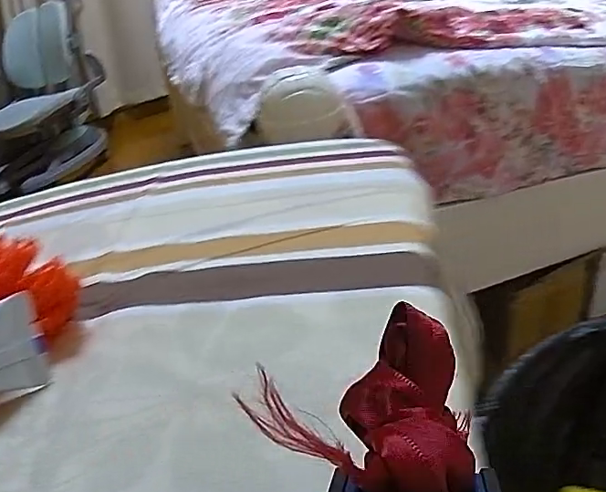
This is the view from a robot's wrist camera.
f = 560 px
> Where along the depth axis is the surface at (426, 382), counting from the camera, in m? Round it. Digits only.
0.12
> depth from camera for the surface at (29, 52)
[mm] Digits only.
2240
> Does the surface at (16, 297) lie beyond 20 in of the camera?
No
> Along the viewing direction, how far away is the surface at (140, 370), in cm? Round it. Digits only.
23
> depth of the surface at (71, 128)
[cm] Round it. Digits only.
251
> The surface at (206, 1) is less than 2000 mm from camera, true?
Yes
